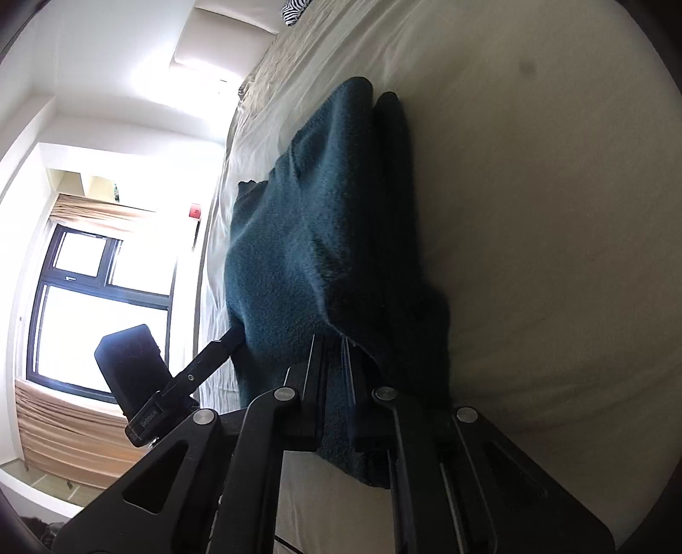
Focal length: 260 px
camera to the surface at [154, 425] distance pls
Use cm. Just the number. 16.3
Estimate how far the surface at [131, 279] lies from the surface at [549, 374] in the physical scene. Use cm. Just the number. 295.9
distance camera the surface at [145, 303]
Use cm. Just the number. 212.8
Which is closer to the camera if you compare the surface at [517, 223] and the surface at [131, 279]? surface at [517, 223]
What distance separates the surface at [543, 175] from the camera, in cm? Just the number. 10.6
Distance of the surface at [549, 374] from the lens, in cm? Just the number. 9.6
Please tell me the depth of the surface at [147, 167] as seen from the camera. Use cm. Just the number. 170.2
